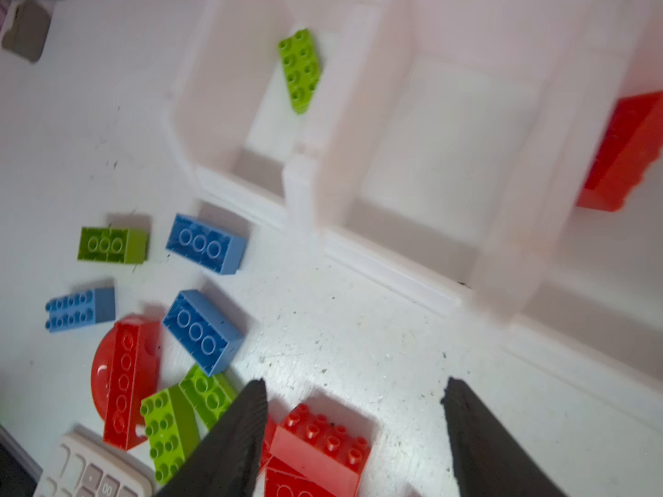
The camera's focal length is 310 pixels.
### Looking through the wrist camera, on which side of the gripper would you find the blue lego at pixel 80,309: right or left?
Left

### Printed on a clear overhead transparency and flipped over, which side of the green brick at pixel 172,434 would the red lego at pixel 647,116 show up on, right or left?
Left

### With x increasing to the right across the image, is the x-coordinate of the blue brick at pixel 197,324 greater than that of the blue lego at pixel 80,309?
Yes

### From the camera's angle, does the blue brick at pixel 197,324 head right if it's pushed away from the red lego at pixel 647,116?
No

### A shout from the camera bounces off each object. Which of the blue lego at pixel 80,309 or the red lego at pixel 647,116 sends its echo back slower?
The blue lego

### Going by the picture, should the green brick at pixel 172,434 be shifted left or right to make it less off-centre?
Right

